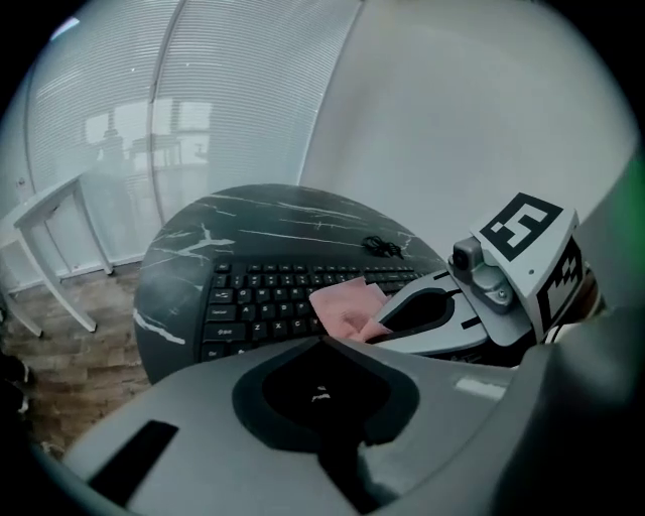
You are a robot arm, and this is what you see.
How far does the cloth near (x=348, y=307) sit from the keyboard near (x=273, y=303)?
3.2 inches
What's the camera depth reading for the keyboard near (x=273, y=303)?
6.0 inches
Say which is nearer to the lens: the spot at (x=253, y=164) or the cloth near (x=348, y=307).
the cloth near (x=348, y=307)
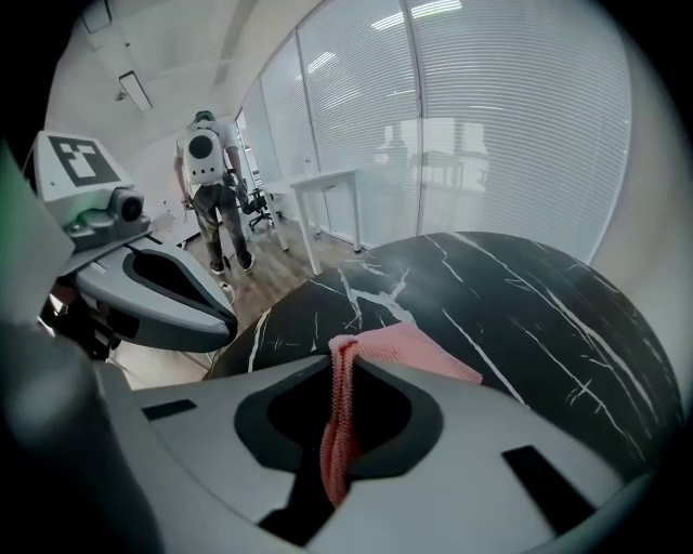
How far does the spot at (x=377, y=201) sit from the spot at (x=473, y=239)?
43.7 inches
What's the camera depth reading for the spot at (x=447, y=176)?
30.1 inches
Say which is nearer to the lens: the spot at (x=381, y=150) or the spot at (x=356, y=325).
the spot at (x=356, y=325)
